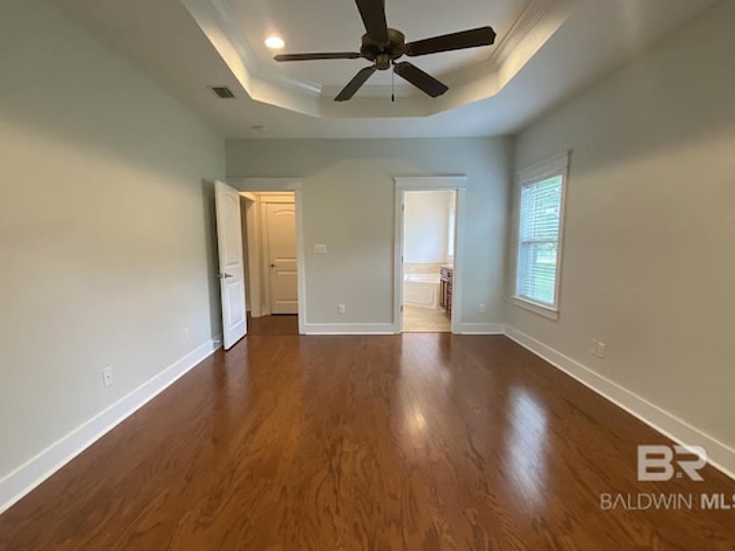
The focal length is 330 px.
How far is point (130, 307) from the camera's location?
7.95 feet

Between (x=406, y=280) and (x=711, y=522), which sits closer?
(x=711, y=522)

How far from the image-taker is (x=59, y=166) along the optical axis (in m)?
1.82

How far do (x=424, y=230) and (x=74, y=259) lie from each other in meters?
6.52

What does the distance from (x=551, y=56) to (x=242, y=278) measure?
155 inches

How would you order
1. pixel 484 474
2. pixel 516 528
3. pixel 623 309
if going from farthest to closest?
pixel 623 309 > pixel 484 474 > pixel 516 528

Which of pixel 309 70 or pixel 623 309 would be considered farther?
pixel 309 70

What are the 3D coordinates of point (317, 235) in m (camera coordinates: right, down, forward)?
(-0.69, -0.55, 4.40)

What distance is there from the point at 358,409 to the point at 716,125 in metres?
2.82

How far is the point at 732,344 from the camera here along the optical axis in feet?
6.02

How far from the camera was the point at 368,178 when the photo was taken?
433cm

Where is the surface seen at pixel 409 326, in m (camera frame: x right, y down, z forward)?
(0.62, 0.78, 4.98)

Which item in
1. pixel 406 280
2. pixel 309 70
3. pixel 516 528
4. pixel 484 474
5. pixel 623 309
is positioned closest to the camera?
pixel 516 528

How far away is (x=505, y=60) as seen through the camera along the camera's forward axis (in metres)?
2.82

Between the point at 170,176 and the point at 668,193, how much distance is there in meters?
3.88

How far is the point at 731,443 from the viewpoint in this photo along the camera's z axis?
6.03 feet

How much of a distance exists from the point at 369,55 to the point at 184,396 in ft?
9.53

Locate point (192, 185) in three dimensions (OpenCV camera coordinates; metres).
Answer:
(-1.84, -0.94, 3.37)

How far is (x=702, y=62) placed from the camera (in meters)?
1.95

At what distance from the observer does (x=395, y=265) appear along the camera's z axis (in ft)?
14.6

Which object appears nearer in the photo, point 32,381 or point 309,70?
point 32,381

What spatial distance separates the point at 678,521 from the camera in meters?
1.52

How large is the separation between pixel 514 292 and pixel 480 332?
0.71 metres
